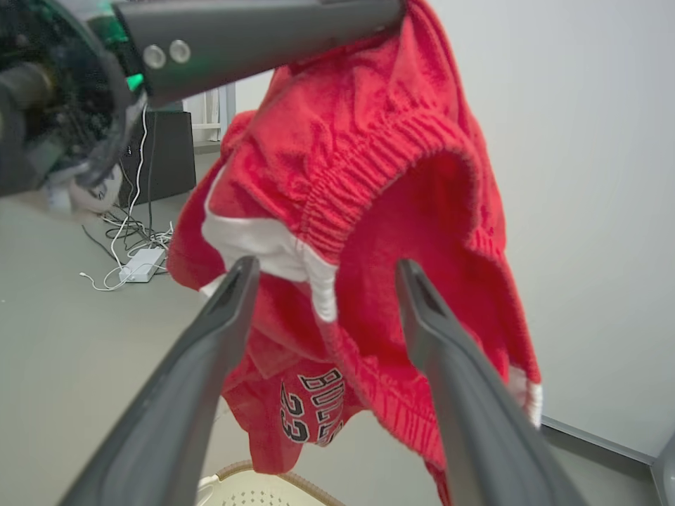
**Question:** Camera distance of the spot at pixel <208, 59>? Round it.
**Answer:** Approx. 8 cm

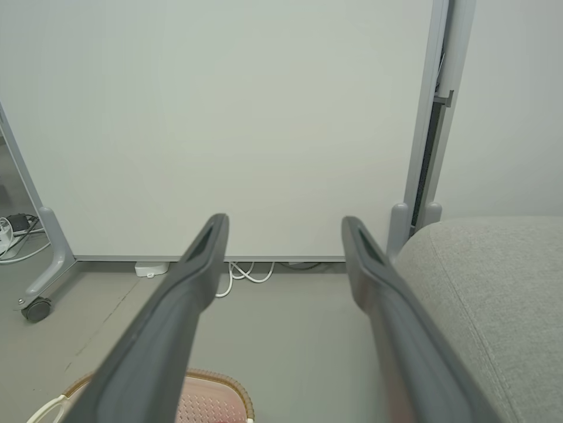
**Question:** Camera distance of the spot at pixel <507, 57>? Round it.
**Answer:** Approx. 54 cm

